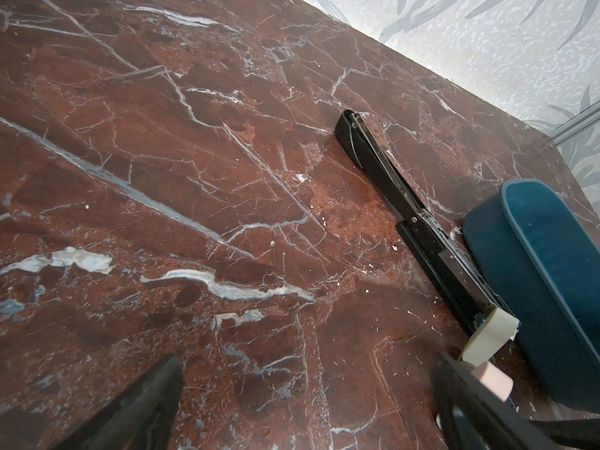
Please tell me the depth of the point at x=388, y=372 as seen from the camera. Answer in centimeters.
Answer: 21.1 cm
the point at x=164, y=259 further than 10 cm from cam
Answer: yes
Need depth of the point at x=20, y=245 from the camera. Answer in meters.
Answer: 0.155 m
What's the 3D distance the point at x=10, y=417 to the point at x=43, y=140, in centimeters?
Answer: 16.1 cm
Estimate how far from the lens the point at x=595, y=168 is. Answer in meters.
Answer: 0.635 m
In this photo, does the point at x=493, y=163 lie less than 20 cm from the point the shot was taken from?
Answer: no
